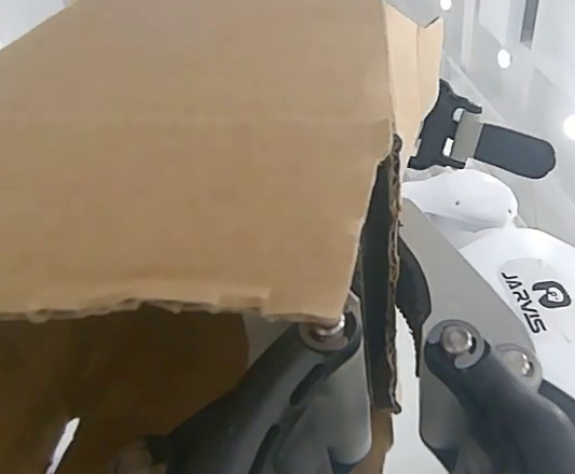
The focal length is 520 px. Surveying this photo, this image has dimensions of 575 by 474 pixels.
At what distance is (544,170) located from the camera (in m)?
0.236

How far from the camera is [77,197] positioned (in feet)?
0.265

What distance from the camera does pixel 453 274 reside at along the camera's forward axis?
0.102m

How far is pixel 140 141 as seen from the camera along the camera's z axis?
0.090 meters

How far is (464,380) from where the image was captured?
0.261 ft

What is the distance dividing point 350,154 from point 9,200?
50mm

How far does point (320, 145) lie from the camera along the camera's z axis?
0.083 metres

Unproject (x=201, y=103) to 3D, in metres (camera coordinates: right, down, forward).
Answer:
(-0.015, -0.024, 0.095)

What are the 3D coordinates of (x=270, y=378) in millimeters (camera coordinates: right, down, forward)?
(-3, 23, 87)

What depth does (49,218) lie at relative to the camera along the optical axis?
78 mm

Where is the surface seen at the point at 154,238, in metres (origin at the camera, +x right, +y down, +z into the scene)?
(-0.017, 0.000, 0.074)

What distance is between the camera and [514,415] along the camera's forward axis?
0.239 feet

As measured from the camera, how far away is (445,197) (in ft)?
2.083
